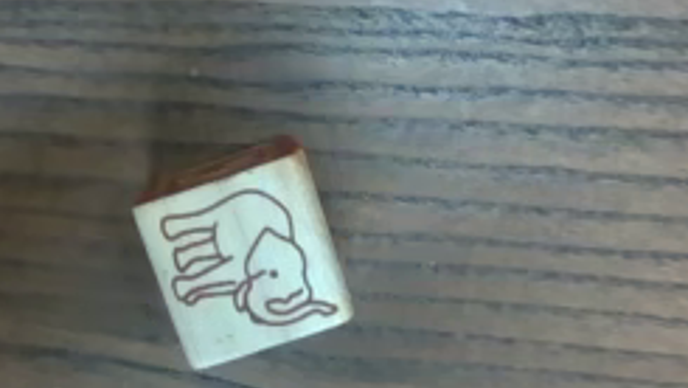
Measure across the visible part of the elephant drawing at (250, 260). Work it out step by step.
Actual size ~ 2.2 cm
Edge pixels: (172, 279), (301, 249)
Size in pixels = sqrt((301 - 172)**2 + (279 - 249)**2) = 132 px
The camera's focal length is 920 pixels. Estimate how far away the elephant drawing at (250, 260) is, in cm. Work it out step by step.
Depth = focal length * actual size / size in pixels = 920 * 2.2 / 132 = 15.3 cm
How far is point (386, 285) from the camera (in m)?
0.186
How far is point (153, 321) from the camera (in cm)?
18.6
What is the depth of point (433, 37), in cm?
17.3
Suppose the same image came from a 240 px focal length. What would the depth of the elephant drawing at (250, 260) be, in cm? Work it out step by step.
Depth = focal length * actual size / size in pixels = 240 * 2.2 / 132 = 4.0 cm
